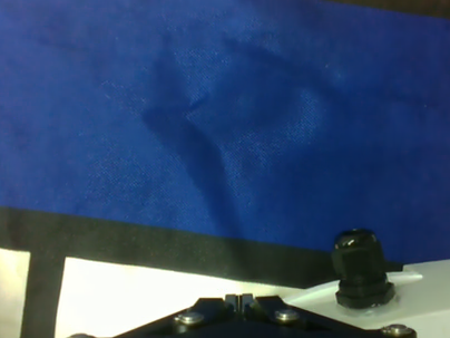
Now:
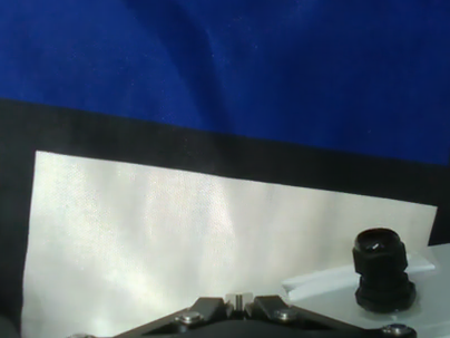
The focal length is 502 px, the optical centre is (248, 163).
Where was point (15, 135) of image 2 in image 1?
[47, 243]
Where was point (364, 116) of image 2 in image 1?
[369, 222]
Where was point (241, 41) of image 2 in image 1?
[251, 156]
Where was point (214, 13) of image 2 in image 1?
[227, 132]
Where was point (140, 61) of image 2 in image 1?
[161, 176]
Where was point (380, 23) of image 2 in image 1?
[380, 138]
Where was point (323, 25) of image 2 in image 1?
[326, 140]
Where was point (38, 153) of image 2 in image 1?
[67, 259]
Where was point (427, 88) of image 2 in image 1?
[428, 196]
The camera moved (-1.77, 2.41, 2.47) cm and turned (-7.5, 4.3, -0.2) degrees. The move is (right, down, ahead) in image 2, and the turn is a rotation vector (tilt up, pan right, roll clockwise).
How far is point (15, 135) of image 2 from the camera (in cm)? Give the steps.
In image 1: (47, 243)
Lens distortion: small
Without the rotation = (47, 243) rotated by (7.5, -4.3, 0.2) degrees = (4, 177)
Parallax in y = 177 - 135 = 42 px
Pixels from centre = 177 - 163 = 14 px
Depth = (focal length * move down - pixels from centre * move ahead) / parallax = (502 * 2.41 - 14 * 2.47) / 42 = (1209.82 - 34.58) / 42 = 1175.24 / 42 = 28.0 cm
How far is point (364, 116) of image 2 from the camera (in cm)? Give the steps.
In image 1: (369, 222)
Lens distortion: small
Without the rotation = (369, 222) rotated by (7.5, -4.3, 0.2) degrees = (329, 156)
Parallax in y = 156 - 116 = 40 px
Pixels from centre = 156 - 163 = -7 px
Depth = (focal length * move down - pixels from centre * move ahead) / parallax = (502 * 2.41 - (-7) * 2.47) / 40 = (1209.82 - (-17.29)) / 40 = 1227.11 / 40 = 30.7 cm
